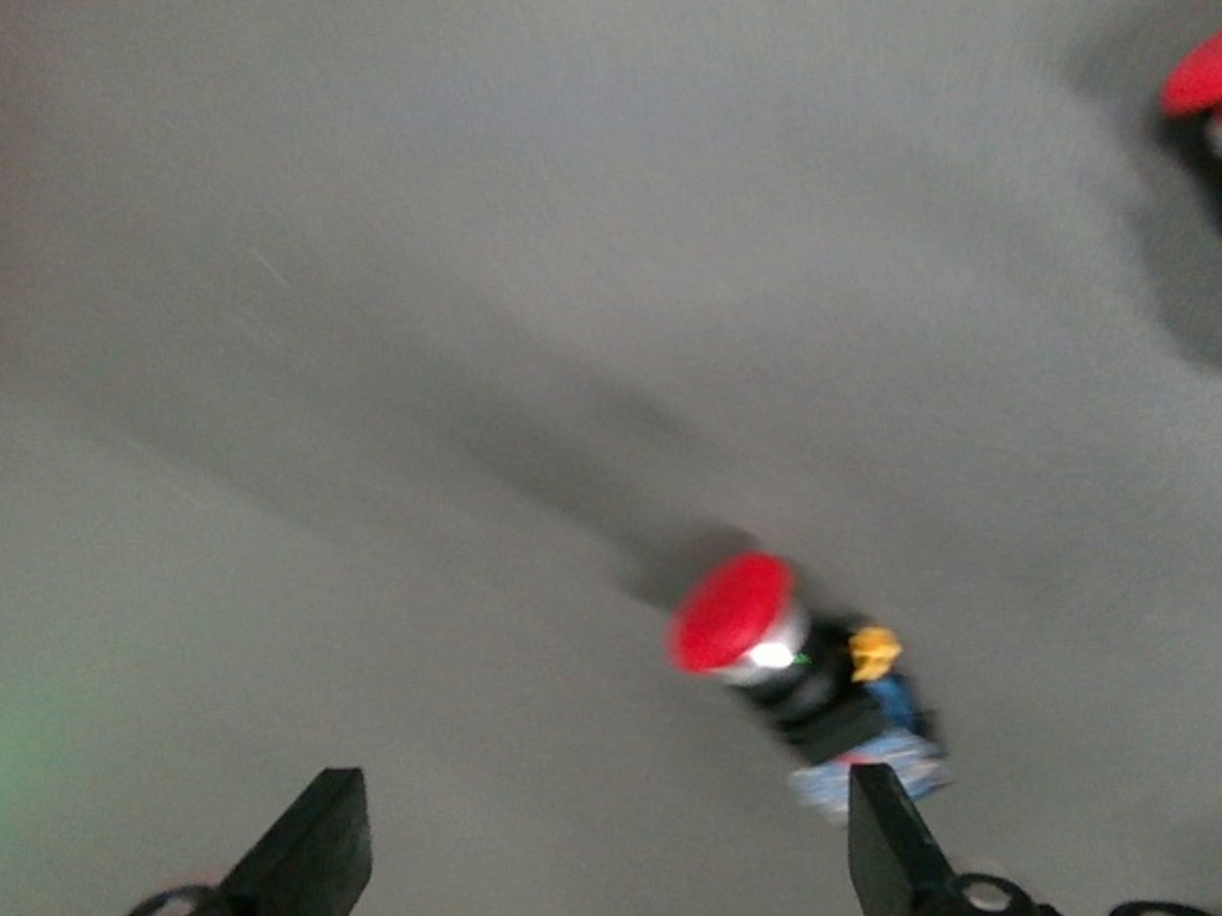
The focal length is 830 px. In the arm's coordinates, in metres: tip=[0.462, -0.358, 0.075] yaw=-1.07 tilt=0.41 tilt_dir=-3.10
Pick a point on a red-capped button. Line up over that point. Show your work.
Red-capped button: pixel (730, 611)
Where the gripper would land: (670, 633)
Error right in the picture ≈ 0.017 m
Error up in the picture ≈ 0.011 m
Picture right, in the arm's axes = (cos(yaw), sin(yaw)) = (cos(-1.07), sin(-1.07)) = (0.480, -0.877)
Picture up, in the arm's axes = (-sin(yaw), cos(yaw)) = (0.877, 0.480)
Move = error right · picture right + error up · picture up = 0.017 · (0.480, -0.877) + 0.011 · (0.877, 0.480) = (0.018, -0.010) m
Goal = tip + move = (0.462, -0.358) + (0.018, -0.010) = (0.480, -0.368) m
Distance to move = √(0.018² + (-0.010)²) = 0.021 m
Already lined up (within 0.02 m)? 0.021 ≥ 0.02, so no
